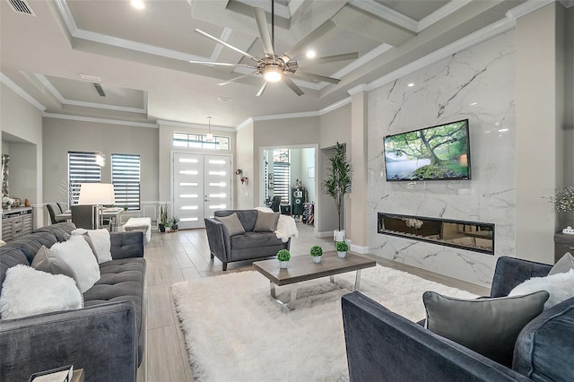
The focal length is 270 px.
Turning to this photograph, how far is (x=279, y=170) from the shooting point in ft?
36.4

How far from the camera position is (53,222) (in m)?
5.69

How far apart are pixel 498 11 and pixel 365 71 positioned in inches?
73.3

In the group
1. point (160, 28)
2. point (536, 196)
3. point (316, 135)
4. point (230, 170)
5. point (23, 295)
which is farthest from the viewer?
point (230, 170)

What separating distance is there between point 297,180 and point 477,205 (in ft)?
25.6

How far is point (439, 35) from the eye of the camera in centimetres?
346

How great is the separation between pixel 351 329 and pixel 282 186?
9992mm

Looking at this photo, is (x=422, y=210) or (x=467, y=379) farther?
(x=422, y=210)

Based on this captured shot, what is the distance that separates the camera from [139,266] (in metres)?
2.67

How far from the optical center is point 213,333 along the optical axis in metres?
2.28

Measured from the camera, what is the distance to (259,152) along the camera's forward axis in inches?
289

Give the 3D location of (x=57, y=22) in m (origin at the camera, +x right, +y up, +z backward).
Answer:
(-2.69, 1.97, -3.19)

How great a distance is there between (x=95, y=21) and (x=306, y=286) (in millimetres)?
4273

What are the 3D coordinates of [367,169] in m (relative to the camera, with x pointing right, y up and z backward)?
(1.53, 0.40, -5.17)

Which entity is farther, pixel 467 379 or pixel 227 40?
pixel 227 40

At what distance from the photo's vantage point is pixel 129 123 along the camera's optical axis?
7.88m

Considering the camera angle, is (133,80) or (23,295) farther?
(133,80)

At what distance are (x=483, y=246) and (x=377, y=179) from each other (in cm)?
197

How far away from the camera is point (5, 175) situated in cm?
584

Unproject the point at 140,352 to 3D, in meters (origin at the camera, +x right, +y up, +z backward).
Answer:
(-0.83, -0.92, -1.54)

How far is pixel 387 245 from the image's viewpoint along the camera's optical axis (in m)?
4.80

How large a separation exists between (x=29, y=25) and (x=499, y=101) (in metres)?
5.68

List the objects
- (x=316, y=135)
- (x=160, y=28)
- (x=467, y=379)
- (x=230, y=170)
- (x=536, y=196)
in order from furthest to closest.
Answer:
(x=230, y=170)
(x=316, y=135)
(x=160, y=28)
(x=536, y=196)
(x=467, y=379)
